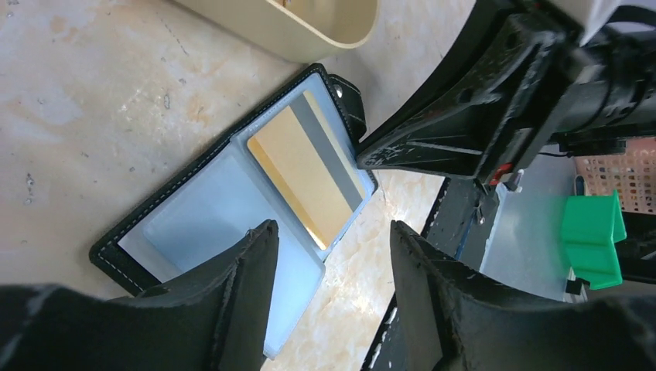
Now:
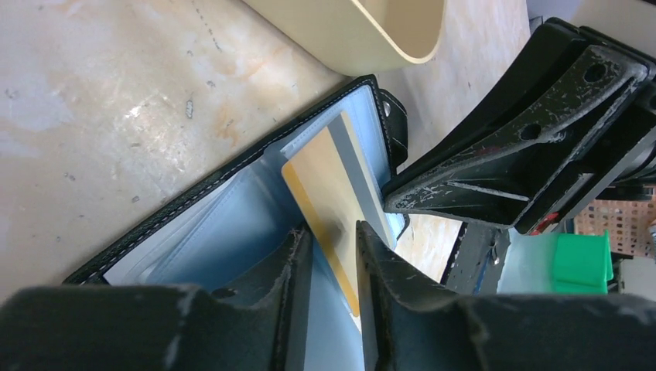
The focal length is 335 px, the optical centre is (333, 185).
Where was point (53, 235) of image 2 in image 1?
[78, 194]
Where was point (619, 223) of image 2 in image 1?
[632, 182]
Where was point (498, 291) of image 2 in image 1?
[487, 249]
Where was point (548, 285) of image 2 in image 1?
[555, 246]
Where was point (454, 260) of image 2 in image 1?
[433, 220]
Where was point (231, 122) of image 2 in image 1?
[202, 109]
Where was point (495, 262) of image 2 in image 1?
[480, 222]
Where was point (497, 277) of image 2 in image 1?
[484, 236]
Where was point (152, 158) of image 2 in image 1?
[141, 139]
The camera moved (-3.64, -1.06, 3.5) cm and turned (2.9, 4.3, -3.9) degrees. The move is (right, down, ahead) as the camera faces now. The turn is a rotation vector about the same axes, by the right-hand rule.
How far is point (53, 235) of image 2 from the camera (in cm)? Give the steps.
Match in image 1: (78, 194)
Lens distortion: small
Without the rotation = (78, 194) rotated by (-2.9, -4.3, 3.9) degrees = (35, 193)
Shift in y = 193 - 235 = -42 px
Pixels from centre = 193 - 185 = 8 px
Depth = (focal length · move down - pixels from centre · move ahead) / shift = (335 · (-1.06) - 8 · 3.5) / (-42) = (-355.1 - 28) / (-42) = -383.1 / (-42) = 9.1 cm
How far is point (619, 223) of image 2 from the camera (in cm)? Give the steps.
Match in image 1: (632, 182)
Lens distortion: small
Without the rotation = (632, 182) rotated by (-2.9, -4.3, 3.9) degrees = (589, 217)
Shift in x = 589 - 619 = -30 px
Pixels from centre = 589 - 333 = 256 px
Depth = (focal length · move right - pixels from centre · move ahead) / shift = (335 · (-3.64) - 256 · 3.5) / (-30) = (-1219.4 - 896) / (-30) = -2115.4 / (-30) = 70.5 cm
